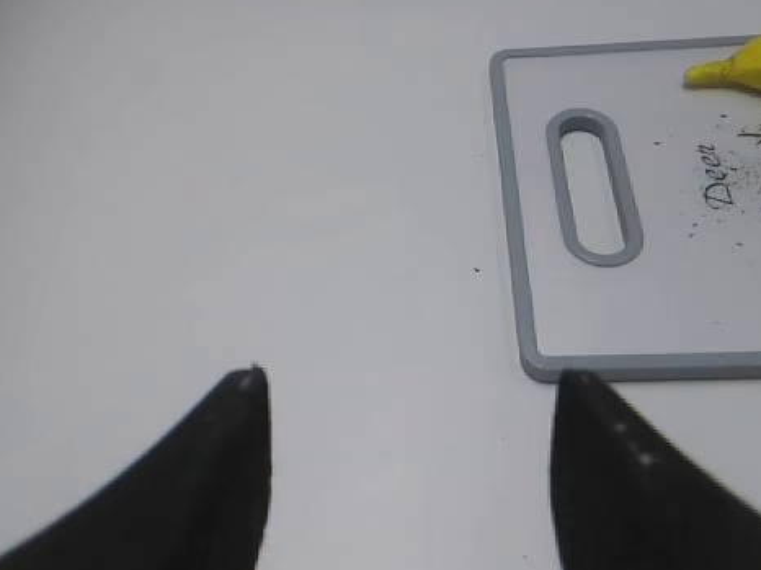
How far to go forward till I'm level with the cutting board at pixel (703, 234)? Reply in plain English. Roughly 0.282 m.
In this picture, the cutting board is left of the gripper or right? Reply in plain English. Pretty sure it's right.
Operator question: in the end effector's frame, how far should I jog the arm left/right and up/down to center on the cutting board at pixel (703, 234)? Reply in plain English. Go 0.152 m to the right and 0.080 m down.
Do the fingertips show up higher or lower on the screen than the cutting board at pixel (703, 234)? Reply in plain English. In the picture, the fingertips appear lower than the cutting board at pixel (703, 234).
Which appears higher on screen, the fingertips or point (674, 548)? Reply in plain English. The fingertips are higher in the photo.
